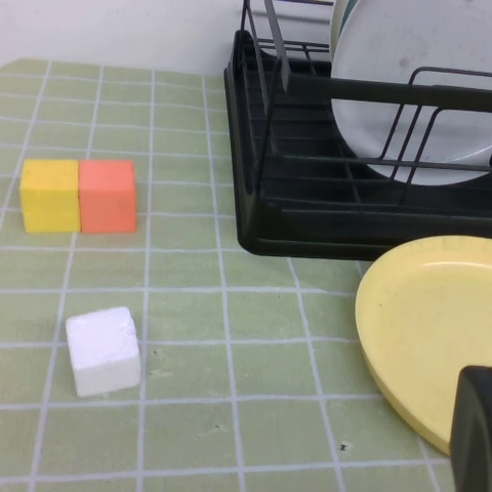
Operator: Let me know the depth of the white cube at (104,352).
Robot: 34.1 centimeters.
Operator: How wide is the white cube at (104,352) where the fingers would close on it?
Robot: 3.6 centimeters.
